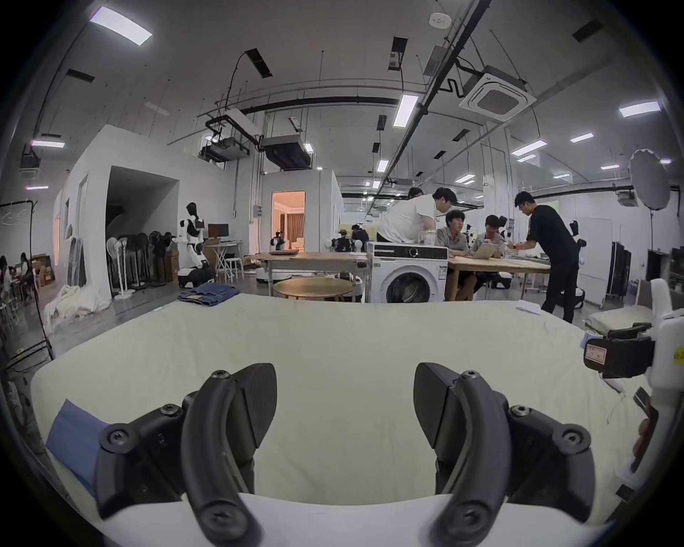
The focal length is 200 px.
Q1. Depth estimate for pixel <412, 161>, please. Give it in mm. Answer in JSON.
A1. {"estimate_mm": 7606}

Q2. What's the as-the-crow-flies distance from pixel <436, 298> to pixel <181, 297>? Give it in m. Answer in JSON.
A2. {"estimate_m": 1.658}

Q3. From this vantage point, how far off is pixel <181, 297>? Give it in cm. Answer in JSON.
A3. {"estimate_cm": 79.2}

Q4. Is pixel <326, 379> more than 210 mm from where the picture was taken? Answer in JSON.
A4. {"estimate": true}

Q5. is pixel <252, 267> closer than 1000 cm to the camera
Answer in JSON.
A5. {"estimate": true}

